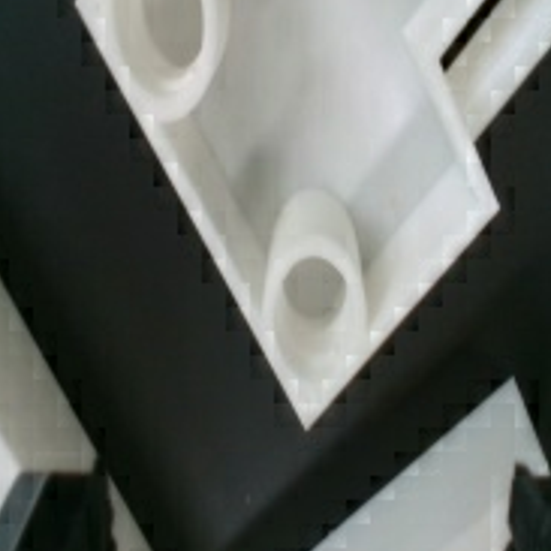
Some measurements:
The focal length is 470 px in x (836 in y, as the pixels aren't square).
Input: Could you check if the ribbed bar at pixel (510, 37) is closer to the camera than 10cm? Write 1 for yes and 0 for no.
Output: 0
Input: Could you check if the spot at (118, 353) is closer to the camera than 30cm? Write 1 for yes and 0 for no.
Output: 1
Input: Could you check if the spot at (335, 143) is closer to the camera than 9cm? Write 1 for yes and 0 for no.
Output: 0
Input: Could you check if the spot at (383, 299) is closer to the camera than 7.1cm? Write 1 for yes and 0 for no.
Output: 0
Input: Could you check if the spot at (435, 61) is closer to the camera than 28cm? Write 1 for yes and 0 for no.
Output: 1
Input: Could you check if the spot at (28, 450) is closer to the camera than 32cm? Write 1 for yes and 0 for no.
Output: 1
